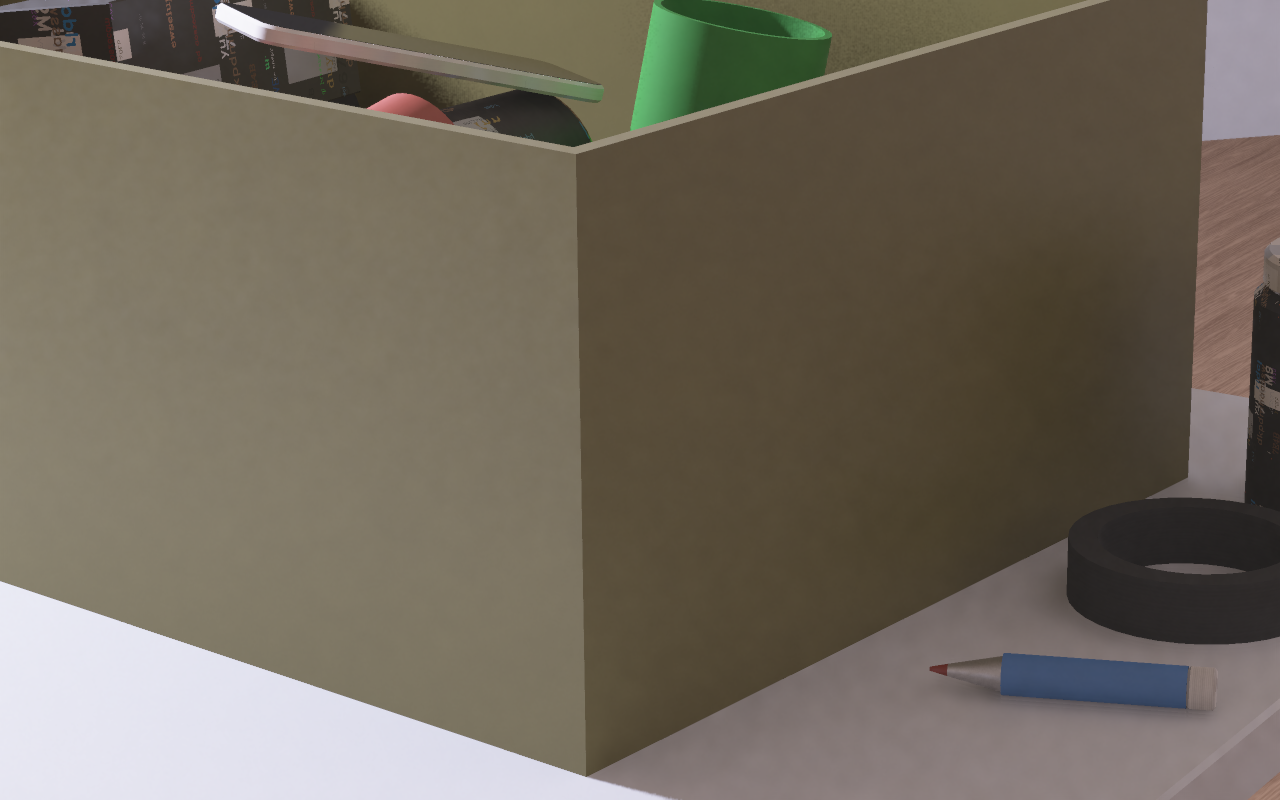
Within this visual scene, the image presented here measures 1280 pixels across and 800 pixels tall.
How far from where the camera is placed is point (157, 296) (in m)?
1.245

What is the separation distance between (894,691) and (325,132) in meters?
0.290

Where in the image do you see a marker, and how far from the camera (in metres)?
(1090, 680), 1.212 metres

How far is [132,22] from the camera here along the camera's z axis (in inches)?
56.54

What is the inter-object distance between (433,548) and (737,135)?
0.589 ft

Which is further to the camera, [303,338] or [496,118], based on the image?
[496,118]

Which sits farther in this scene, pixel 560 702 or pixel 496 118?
pixel 496 118

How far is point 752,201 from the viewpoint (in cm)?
117.4

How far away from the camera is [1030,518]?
1.359 m

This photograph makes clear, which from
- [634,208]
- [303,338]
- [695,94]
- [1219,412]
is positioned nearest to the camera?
[634,208]

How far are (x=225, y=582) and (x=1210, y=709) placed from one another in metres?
0.365

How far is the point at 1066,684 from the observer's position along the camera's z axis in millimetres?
1214

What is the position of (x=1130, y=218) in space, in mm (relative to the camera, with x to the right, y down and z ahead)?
(200, -74, 1376)

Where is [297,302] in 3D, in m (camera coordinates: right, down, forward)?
(-0.121, -0.035, 1.197)

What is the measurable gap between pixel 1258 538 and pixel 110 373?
0.454 m

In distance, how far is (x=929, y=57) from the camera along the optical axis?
1.242m

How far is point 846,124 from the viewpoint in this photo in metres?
1.209

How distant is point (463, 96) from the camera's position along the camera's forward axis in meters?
1.666
